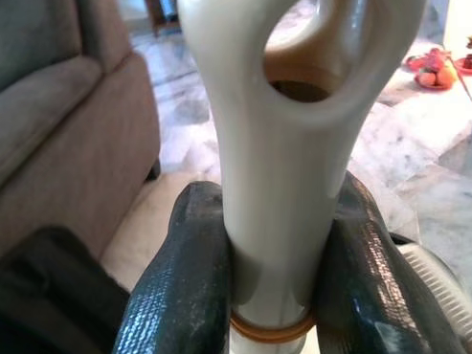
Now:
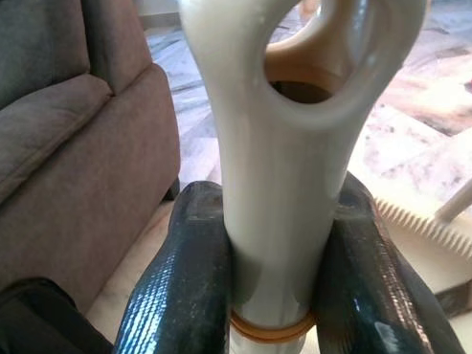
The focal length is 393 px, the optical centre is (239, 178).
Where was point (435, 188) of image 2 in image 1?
[382, 146]
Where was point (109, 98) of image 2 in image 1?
[102, 76]
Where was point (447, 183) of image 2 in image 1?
[392, 142]
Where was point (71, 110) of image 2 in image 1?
[73, 84]
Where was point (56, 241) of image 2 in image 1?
[69, 198]
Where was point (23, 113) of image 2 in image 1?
[32, 87]
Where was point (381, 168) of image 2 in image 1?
hidden
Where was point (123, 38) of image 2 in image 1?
[109, 25]
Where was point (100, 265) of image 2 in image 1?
[102, 226]
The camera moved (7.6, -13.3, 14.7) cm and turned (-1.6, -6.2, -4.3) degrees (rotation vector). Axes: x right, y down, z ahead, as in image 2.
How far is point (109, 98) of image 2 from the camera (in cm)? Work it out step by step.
In image 1: (102, 76)
Lens distortion: small
With the camera's turn undone = (102, 76) rotated by (1.6, 6.2, 4.3) degrees = (155, 59)
Shift in x = 155 - 109 = 46 px
Pixels from centre = 155 - 239 = -84 px
Depth = (focal length * move right - pixels from centre * move ahead) / shift = (393 * 7.6 - (-84) * 14.7) / 46 = (2986.8 - (-1234.8)) / 46 = 4221.6 / 46 = 91.8 cm
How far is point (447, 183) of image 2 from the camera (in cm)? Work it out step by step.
In image 1: (392, 142)
Lens distortion: small
With the camera's turn undone = (392, 142) rotated by (1.6, 6.2, 4.3) degrees = (447, 143)
Shift in y = 143 - 183 = -40 px
Pixels from centre = 143 - 178 = -35 px
Depth = (focal length * move down - pixels from centre * move ahead) / shift = (393 * (-13.3) - (-35) * 14.7) / (-40) = (-5226.9 - (-514.5)) / (-40) = -4712.4 / (-40) = 117.8 cm
